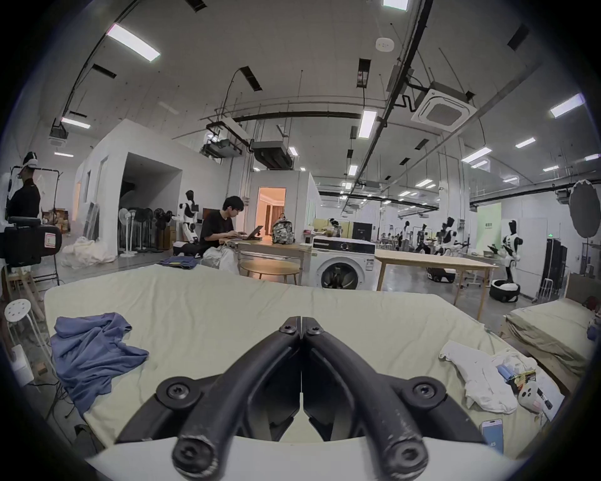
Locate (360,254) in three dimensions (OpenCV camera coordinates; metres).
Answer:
(0.545, 0.127, 1.557)

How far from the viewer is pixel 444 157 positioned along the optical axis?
488.1 cm

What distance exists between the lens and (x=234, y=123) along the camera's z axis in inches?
144.74

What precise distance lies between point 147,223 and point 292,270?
4.67m

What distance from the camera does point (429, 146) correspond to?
19.265ft

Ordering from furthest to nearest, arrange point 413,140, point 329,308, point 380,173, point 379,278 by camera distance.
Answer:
point 380,173 → point 413,140 → point 379,278 → point 329,308

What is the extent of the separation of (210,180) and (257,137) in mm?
2448

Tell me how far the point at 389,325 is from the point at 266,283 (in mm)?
741

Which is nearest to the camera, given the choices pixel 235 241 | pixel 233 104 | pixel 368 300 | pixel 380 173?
pixel 368 300

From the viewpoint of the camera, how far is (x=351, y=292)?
1.03m

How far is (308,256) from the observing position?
1.68 meters

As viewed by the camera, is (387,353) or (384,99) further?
(384,99)

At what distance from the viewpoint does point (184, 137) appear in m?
5.67

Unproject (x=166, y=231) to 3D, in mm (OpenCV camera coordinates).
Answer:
(-3731, -254, 4030)

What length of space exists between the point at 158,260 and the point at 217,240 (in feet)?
8.48

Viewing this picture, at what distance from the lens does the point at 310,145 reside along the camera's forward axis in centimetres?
799.5

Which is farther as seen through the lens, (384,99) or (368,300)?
(384,99)

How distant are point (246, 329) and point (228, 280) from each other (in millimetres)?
536

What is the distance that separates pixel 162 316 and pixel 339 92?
6.35m

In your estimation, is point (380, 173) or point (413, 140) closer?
point (413, 140)

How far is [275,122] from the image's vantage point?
6368 mm

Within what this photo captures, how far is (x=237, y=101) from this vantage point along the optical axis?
191.21 inches

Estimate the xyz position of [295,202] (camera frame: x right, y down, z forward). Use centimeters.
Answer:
(-19.8, -145.4, 671.3)
